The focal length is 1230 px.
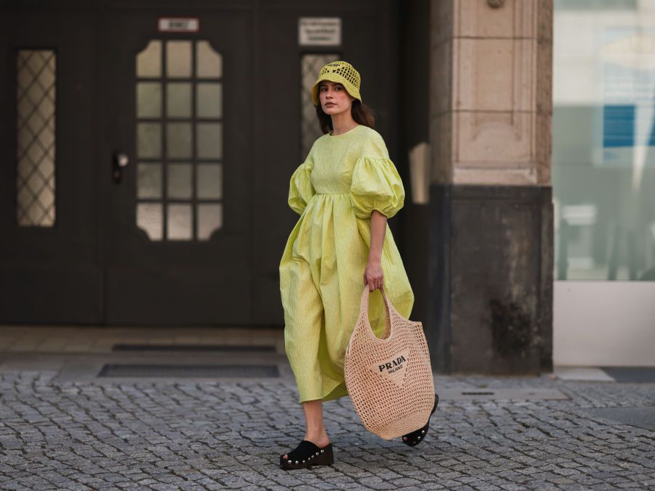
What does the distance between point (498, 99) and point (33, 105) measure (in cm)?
408

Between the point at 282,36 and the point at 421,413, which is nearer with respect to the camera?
the point at 421,413

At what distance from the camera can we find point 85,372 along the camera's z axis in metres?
7.79

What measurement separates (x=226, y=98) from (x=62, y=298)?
6.87ft

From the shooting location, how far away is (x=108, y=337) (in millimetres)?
9460

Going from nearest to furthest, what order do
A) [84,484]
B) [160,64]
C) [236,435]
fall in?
[84,484] < [236,435] < [160,64]

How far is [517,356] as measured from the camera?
7.90 meters

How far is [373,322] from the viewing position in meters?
5.60

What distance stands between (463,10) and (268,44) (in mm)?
2568

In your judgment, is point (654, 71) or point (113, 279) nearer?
point (654, 71)

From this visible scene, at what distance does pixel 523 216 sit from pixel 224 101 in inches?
125

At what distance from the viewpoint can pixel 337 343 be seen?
5437mm

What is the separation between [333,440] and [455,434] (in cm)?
62

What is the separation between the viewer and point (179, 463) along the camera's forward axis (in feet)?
17.9

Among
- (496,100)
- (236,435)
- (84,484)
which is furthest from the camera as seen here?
(496,100)

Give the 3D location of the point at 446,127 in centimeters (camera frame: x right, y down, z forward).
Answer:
(77, -76, 796)

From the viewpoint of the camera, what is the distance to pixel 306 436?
548cm

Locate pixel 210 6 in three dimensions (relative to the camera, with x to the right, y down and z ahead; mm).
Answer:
(-941, -1927, 9969)

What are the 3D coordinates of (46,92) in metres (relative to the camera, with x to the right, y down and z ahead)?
(-2.27, -1.24, 9.98)

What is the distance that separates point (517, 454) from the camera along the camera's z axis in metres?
5.66

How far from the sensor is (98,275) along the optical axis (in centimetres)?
1001

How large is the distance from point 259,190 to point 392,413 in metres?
4.96

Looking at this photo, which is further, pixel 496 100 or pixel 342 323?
pixel 496 100
